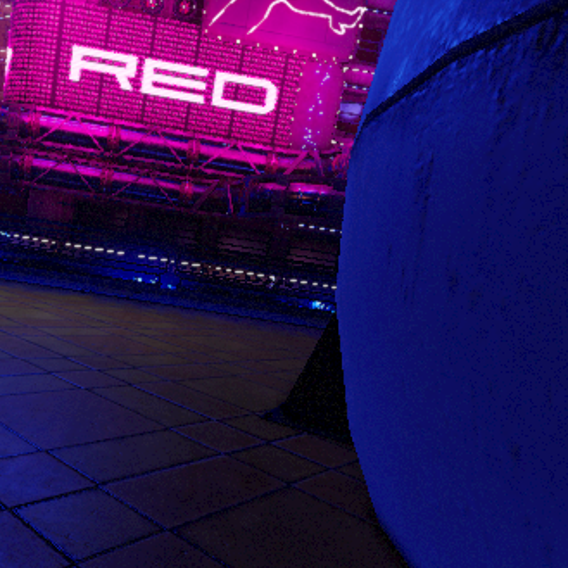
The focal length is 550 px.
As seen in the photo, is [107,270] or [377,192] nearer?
[377,192]

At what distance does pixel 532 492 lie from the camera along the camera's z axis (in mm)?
1379

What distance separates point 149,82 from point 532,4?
37.5 m

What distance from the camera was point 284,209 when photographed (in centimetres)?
2892

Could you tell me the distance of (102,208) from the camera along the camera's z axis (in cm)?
3741

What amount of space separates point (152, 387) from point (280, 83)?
3585cm

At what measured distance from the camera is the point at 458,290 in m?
1.59

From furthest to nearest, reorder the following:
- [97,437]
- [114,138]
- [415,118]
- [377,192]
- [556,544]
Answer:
[114,138]
[97,437]
[377,192]
[415,118]
[556,544]

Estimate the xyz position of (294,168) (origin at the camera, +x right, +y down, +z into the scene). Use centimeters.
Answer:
(32, -696, 3580)

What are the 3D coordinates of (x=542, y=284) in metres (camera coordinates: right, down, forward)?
(0.55, 0.01, 1.34)

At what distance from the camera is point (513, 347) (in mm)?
1394

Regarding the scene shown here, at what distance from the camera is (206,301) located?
1433 cm

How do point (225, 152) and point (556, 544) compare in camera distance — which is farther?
point (225, 152)

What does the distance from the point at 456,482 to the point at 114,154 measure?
1393 inches

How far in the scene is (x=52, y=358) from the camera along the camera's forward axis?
14.6 feet

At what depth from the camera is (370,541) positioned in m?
2.34

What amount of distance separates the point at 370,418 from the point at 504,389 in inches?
37.5

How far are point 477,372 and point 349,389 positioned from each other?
53.1 inches

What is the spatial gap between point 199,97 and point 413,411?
3715cm

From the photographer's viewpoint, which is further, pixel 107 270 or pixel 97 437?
pixel 107 270

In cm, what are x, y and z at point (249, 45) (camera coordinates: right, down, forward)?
(-253, -1475, 3674)

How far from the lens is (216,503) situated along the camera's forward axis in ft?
7.76

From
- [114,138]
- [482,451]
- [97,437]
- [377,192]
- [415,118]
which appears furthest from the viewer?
[114,138]
